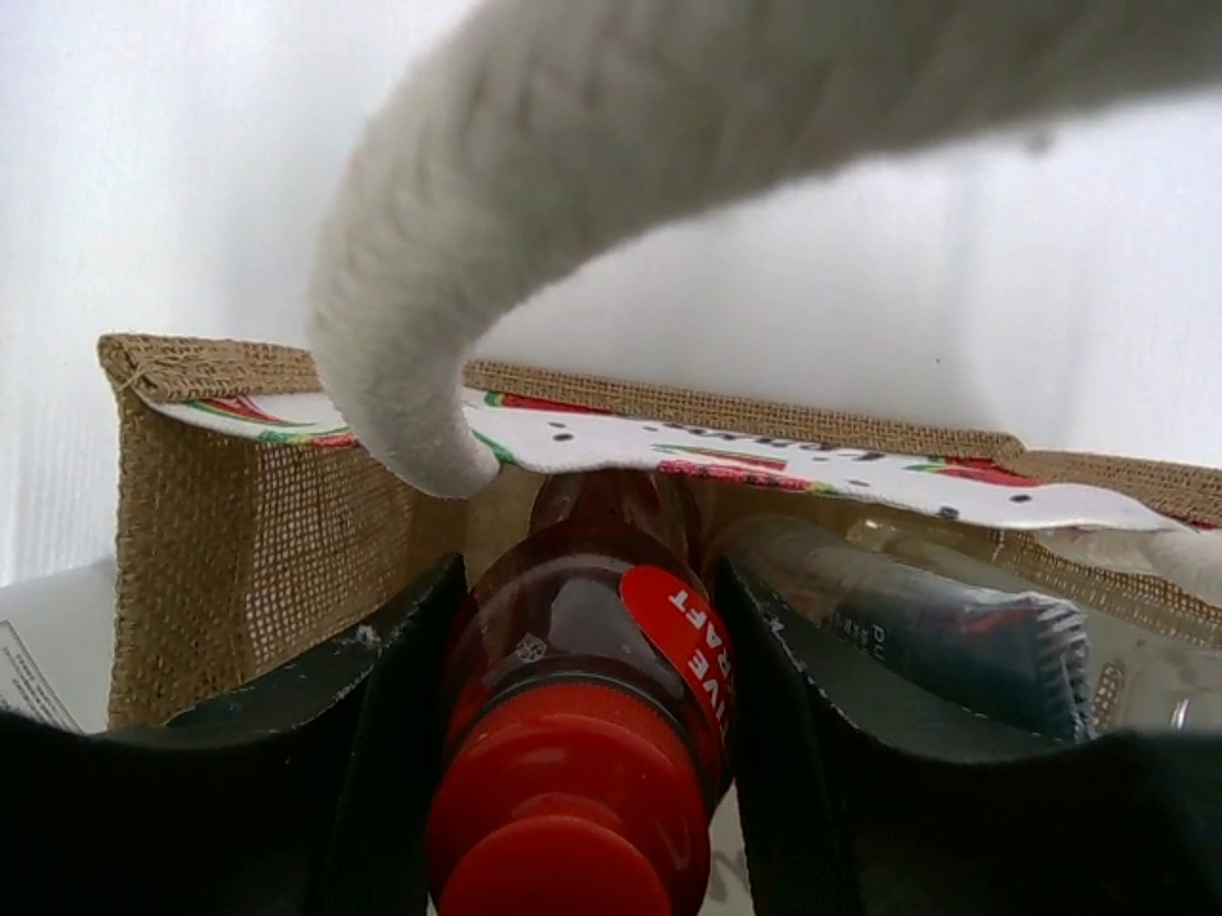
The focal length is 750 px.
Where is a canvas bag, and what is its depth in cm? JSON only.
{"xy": [256, 544], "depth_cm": 14.0}
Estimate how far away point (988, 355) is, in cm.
25.8
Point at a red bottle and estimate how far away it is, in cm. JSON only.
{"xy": [587, 682], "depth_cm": 9.0}
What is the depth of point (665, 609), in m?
0.107
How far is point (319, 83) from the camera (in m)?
0.258
